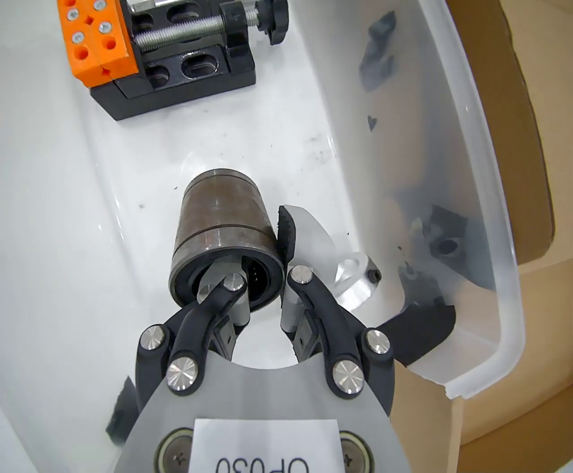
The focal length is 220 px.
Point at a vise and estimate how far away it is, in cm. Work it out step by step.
Pixel: (147, 58)
Edge pixels: (68, 60), (254, 60)
Size in pixels = 254 - 68 = 186 px
Actual size: about 10.3 cm
Depth = focal length * actual size / size in pixels = 220 * 10.3 / 186 = 12.2 cm
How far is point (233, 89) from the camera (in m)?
0.152
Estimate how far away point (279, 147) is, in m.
0.161
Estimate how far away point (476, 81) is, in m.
0.079
